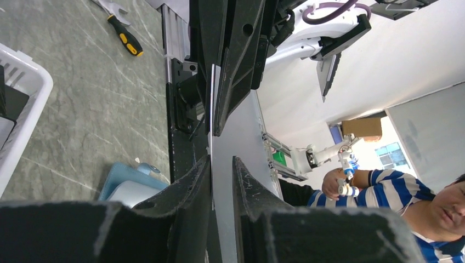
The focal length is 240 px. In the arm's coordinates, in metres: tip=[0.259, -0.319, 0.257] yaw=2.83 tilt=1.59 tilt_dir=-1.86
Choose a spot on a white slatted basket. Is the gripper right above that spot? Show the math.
White slatted basket: pixel (28, 78)
Spot straight below the gripper: (47, 232)
Gap right in the picture ≈ -0.104 m
Gap up in the picture ≈ 0.137 m
Picture right, in the arm's axes = (cos(yaw), sin(yaw)) = (cos(2.83), sin(2.83)) = (-0.952, 0.307)
Picture up, in the arm's axes = (-sin(yaw), cos(yaw)) = (-0.307, -0.952)
Move = gap right × picture right + gap up × picture up = -0.104 × (-0.952, 0.307) + 0.137 × (-0.307, -0.952) = (0.057, -0.162) m
Target = tip + move = (0.259, -0.319) + (0.057, -0.162) = (0.316, -0.481) m
Length of the move = √(0.057² + (-0.162)²) = 0.172 m
Lined up (within 0.02 m)? 0.172 ≥ 0.02, so no
